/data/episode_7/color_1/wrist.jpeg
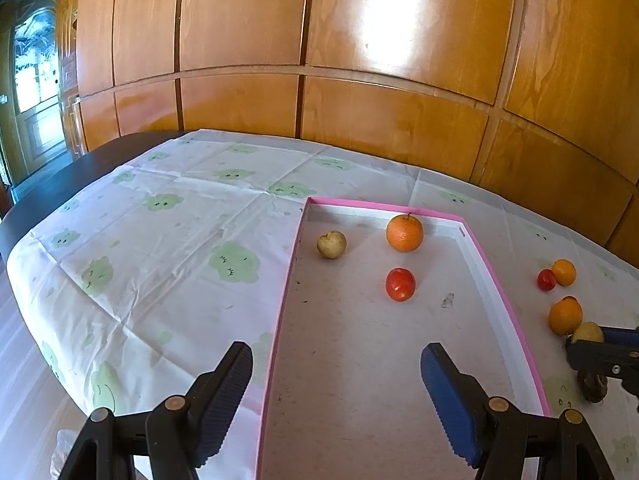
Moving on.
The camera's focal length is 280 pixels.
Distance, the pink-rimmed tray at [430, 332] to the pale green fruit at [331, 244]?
11.6cm.
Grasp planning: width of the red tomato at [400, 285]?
2.7cm.
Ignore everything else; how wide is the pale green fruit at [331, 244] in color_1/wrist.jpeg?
2.8cm.
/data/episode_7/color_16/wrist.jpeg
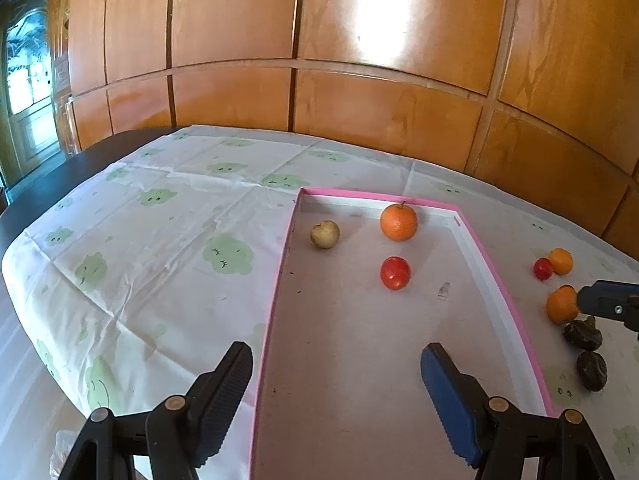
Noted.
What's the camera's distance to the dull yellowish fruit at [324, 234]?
25.4cm.
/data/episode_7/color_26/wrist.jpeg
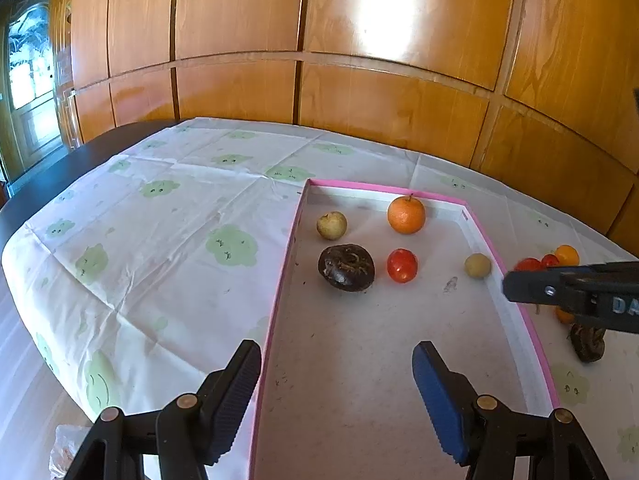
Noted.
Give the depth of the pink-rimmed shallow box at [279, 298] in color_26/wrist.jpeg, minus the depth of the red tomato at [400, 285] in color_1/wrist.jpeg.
-4.7cm.
